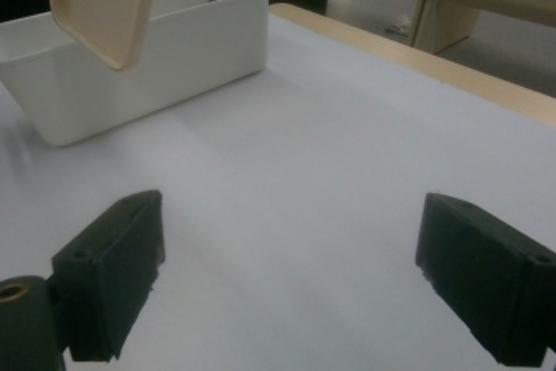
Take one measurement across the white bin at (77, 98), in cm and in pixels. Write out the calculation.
Real size ≈ 25.9 cm
Edge pixels: (3, 82), (265, 63)
Size in the image = √((265 - 3)² + (82 - 63)²) = 263 px
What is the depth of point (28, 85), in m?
0.277
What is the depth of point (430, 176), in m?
0.274
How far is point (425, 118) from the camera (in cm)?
32.8
